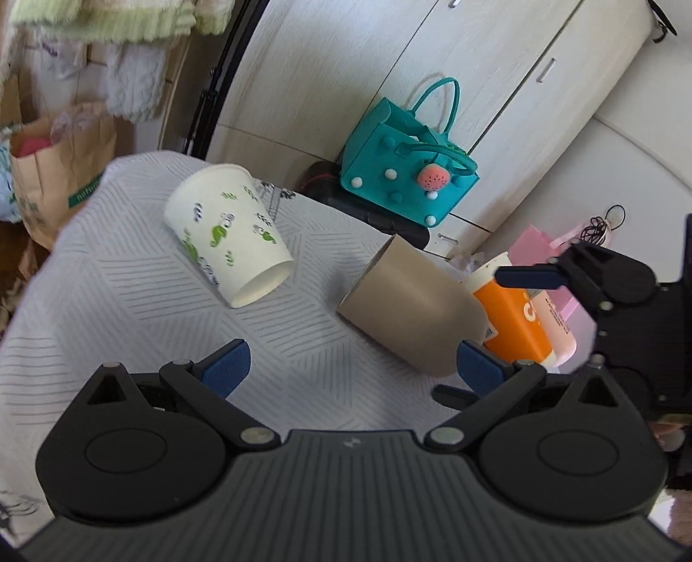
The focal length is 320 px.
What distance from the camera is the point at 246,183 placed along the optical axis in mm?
213

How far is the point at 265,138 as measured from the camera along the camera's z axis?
790 mm

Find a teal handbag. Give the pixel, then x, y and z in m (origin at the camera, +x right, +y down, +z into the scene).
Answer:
(407,177), at (0.132, -0.204, 0.718)

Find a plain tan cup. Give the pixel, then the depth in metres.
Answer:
(411, 303), 0.223 metres

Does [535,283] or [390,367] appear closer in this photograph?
[535,283]

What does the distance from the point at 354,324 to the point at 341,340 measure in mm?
23

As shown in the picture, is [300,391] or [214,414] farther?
[300,391]

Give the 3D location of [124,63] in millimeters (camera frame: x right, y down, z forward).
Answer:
(-537, -482, 508)

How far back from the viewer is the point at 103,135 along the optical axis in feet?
1.98

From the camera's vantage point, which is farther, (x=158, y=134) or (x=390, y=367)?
(x=158, y=134)

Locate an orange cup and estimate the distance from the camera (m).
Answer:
(513,324), 0.300 m

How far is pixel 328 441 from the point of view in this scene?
0.06 metres

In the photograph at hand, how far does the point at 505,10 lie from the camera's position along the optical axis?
0.57 meters

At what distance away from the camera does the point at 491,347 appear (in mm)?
318

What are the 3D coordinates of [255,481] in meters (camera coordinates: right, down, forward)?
(-0.017, 0.038, 0.046)

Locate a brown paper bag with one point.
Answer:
(56, 173)

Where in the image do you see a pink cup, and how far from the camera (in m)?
(558, 322), 0.368 m

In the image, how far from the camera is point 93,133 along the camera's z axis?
0.56 m

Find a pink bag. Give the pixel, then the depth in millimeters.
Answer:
(536,242), 913 millimeters

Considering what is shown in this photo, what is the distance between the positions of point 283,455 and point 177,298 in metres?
0.17

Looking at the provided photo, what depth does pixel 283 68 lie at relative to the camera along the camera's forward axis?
0.66m

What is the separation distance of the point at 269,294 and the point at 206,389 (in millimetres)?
164

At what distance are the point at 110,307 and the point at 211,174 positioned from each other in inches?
4.31
